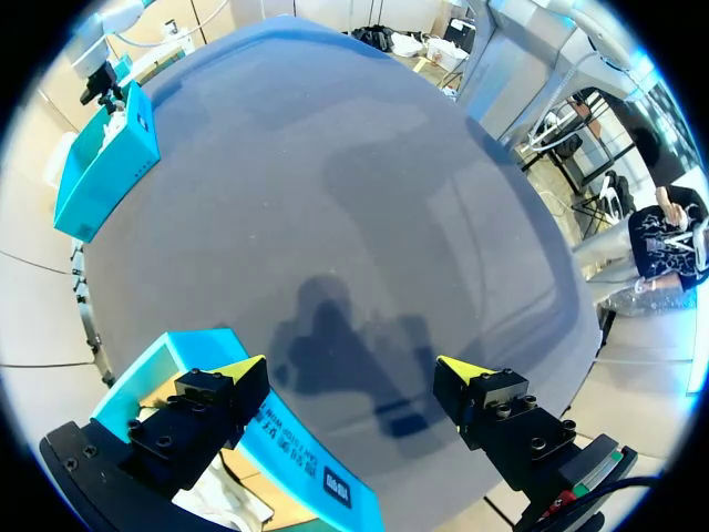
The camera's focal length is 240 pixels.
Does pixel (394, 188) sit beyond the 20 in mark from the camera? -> No.
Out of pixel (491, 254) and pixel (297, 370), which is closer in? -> pixel (297, 370)
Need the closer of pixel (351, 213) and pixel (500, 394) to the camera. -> pixel (500, 394)
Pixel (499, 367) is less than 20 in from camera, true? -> Yes.
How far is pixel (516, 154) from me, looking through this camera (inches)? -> 53.1
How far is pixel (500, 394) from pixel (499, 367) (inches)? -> 13.4
